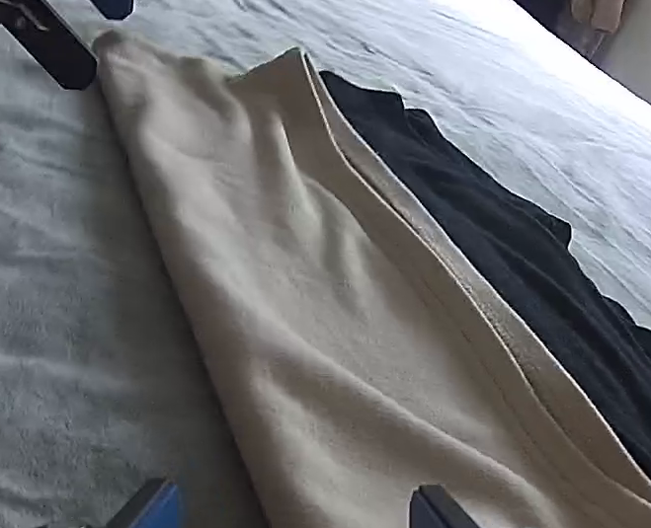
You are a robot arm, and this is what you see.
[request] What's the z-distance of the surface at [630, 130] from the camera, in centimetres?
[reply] The camera is 109.0 cm from the surface at [630, 130].
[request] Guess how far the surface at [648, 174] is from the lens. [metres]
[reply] Maybe 0.874 m.
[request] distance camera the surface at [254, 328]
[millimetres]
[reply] Approximately 237 mm.
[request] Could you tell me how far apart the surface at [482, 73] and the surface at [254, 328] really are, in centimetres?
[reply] Best guess: 74.9 cm.
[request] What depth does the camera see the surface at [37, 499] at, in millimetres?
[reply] That's 165 mm.
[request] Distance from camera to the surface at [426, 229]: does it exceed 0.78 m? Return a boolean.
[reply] false
